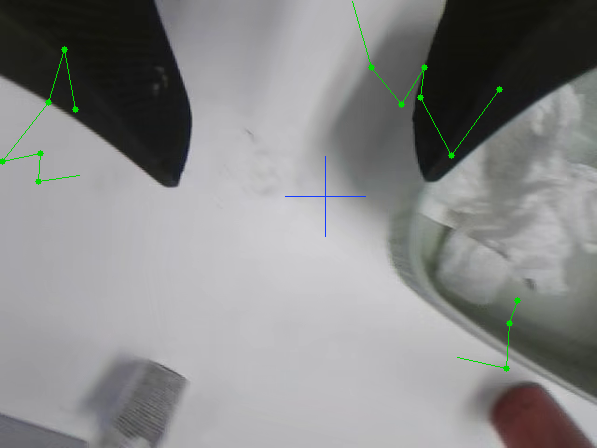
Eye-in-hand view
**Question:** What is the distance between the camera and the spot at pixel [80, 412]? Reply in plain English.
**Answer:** The depth is 13.8 inches.

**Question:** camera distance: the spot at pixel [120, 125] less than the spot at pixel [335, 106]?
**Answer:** Yes.

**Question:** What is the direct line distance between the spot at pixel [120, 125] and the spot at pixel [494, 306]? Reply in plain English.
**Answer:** They're about 12.3 inches apart.

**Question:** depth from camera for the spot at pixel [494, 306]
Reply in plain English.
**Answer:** 13.2 inches or so.

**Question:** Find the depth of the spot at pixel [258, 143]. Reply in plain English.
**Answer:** Approximately 11.8 inches.

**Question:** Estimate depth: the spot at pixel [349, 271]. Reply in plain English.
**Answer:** 13.0 inches, roughly.

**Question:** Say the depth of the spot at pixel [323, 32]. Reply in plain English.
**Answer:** The spot at pixel [323, 32] sits about 11.2 inches away.

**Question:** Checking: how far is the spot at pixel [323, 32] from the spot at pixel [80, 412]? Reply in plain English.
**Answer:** Around 12.7 inches, point to point.

